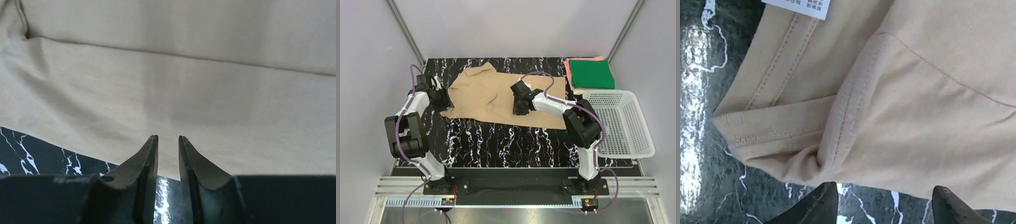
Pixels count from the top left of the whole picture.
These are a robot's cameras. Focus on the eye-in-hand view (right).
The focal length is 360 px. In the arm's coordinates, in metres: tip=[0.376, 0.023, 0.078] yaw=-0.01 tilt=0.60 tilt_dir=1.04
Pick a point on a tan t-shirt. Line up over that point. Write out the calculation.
Tan t-shirt: pixel (1008, 87)
Where the gripper would land: (852, 146)
Offset right in the image ≈ 0.102 m
Offset up in the image ≈ 0.027 m
Image right, in the arm's axes = (cos(yaw), sin(yaw)) = (cos(-0.01), sin(-0.01)) = (1.000, -0.010)
Image up, in the arm's axes = (-sin(yaw), cos(yaw)) = (0.010, 1.000)
Move = offset right × image right + offset up × image up = 0.102 × (1.000, -0.010) + 0.027 × (0.010, 1.000) = (0.102, 0.026) m
Goal = tip + move = (0.376, 0.023) + (0.102, 0.026) = (0.478, 0.049) m
Distance to move = √(0.102² + 0.026²) = 0.105 m
Lined up before moving (within 0.02 m)? 0.105 ≥ 0.02, so no
